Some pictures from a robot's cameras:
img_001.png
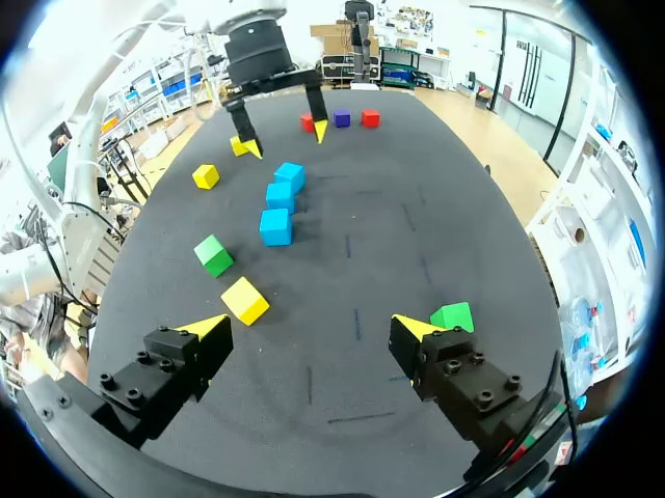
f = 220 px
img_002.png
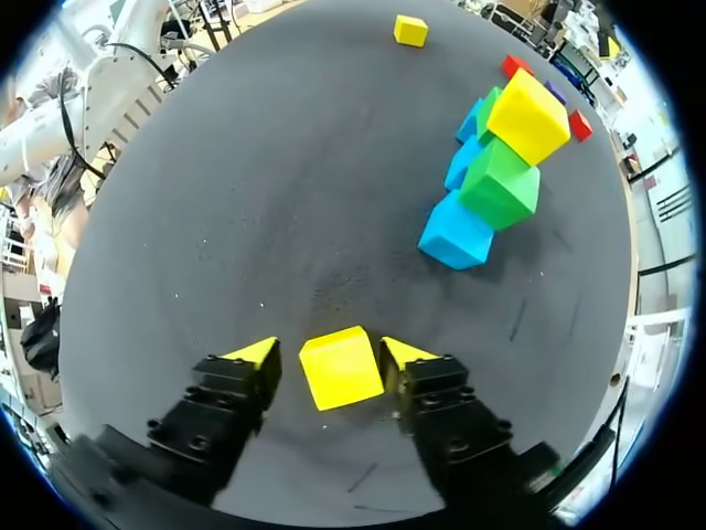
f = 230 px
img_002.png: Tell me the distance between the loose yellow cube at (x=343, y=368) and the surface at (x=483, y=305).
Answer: ~3.8 inches.
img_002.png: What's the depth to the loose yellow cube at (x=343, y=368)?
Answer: ~3.5 inches.
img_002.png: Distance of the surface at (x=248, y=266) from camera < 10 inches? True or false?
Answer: True.
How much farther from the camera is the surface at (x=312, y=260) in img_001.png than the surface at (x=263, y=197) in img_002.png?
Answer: 4.0 inches.
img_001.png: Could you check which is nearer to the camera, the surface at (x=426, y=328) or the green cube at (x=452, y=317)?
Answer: The surface at (x=426, y=328).
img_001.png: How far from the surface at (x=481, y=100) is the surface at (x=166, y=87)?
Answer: ~241.8 inches.
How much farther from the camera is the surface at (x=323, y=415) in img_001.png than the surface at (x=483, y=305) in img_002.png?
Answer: 0.8 inches.
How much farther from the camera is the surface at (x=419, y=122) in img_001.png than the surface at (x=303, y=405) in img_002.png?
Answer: 12.5 inches.
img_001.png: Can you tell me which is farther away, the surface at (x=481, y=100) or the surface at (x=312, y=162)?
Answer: The surface at (x=481, y=100).
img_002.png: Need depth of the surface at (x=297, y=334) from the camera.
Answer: ~4.8 inches.
